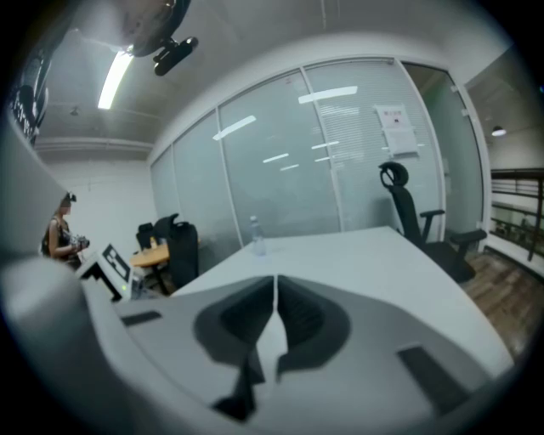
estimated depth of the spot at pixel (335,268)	437 mm.
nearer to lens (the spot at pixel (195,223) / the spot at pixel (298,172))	The spot at pixel (298,172).
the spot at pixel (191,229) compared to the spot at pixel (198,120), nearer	The spot at pixel (191,229).
